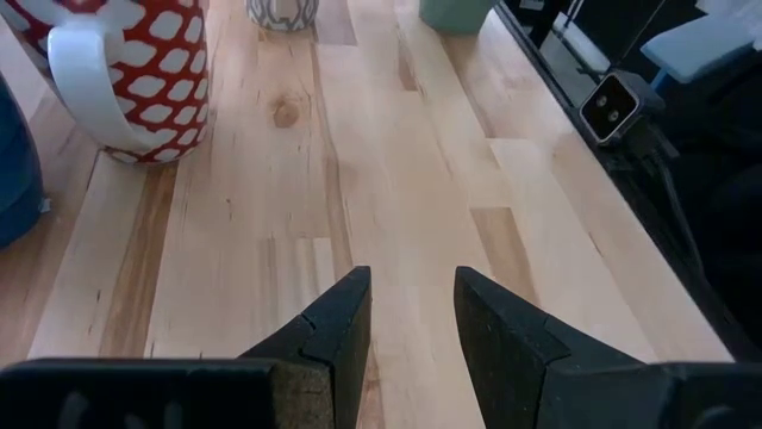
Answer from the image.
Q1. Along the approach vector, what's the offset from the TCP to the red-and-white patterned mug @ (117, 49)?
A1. Roughly 7.9 centimeters ahead of the tips.

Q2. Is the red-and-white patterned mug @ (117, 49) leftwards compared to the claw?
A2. Yes.

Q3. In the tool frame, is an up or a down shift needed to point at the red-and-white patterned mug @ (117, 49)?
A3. Move the gripper up.

